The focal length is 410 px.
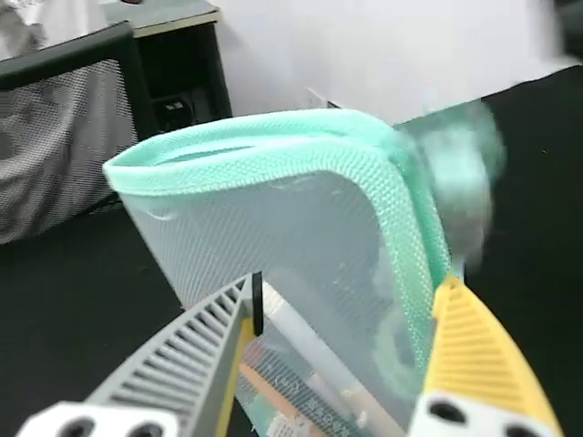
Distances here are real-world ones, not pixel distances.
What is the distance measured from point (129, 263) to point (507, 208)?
0.388m

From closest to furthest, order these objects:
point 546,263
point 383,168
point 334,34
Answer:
point 383,168 → point 546,263 → point 334,34

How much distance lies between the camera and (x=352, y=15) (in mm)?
1224

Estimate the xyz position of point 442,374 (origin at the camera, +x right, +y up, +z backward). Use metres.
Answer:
(0.031, -0.032, -0.085)

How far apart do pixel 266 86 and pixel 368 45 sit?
25.36 inches

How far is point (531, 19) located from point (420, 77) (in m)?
0.320

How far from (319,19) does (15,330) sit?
4.314 feet

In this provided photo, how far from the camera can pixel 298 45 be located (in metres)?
1.565

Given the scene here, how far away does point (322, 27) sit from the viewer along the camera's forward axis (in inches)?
54.79

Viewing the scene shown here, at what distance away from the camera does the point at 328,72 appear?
4.760 feet

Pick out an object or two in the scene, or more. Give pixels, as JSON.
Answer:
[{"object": "pouch", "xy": [273, 219]}, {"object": "mesh chair", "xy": [55, 136]}, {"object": "dark cabinet", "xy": [177, 78]}]

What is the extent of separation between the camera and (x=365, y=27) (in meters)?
1.189

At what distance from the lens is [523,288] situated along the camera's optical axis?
1.081ft

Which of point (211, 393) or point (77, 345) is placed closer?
point (211, 393)

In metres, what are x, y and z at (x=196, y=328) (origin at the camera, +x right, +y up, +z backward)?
(-0.025, -0.029, -0.108)

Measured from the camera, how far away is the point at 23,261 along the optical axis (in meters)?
0.474

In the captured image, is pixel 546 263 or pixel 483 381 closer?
pixel 483 381

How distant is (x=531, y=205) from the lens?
400 millimetres
